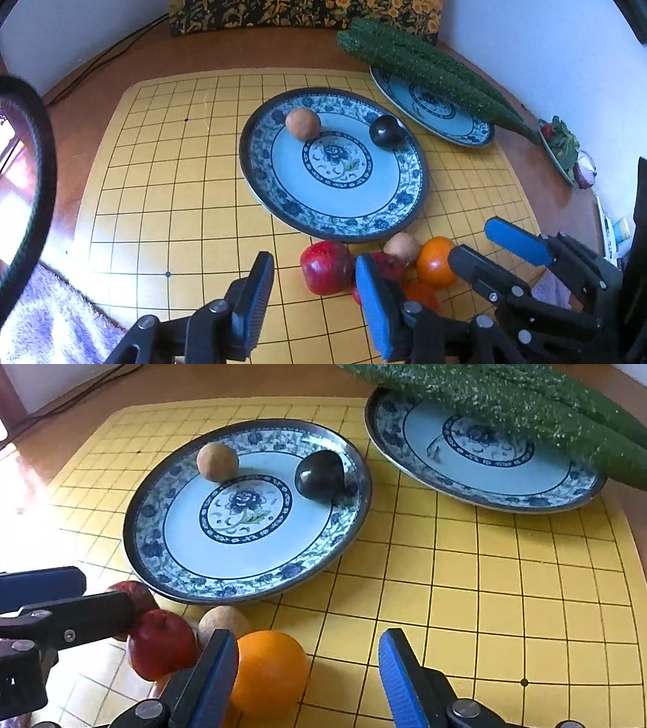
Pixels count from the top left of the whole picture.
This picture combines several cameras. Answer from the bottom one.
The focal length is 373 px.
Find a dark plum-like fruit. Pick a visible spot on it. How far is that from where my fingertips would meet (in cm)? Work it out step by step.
Where the fingertips would meet: at (314, 644), depth ~ 12.9 cm
Dark plum-like fruit: at (320, 476), depth ~ 19.6 cm
Ahead = object depth - fingertip depth = 19.6 - 12.9 = 6.7 cm
Right of the fingertips ~ 0.4 cm
Down from the fingertips ~ -7.1 cm
Distance = sqrt(ahead**2 + right**2 + down**2) = sqrt(6.7**2 + 0.4**2 + (-7.1)**2) = 9.8 cm
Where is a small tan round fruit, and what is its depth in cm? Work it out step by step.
Pixel: (218, 462)
Edges: (196, 463), (238, 463)
Apparent size = 238 - 196 = 42 px
Physical size ~ 2.6 cm
Depth = focal length * physical size / apparent size = 373 * 2.6 / 42 = 23.1 cm
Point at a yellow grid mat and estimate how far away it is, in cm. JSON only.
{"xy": [491, 620], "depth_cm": 15.6}
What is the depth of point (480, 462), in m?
0.216
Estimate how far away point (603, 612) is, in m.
0.145
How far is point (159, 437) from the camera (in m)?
0.294
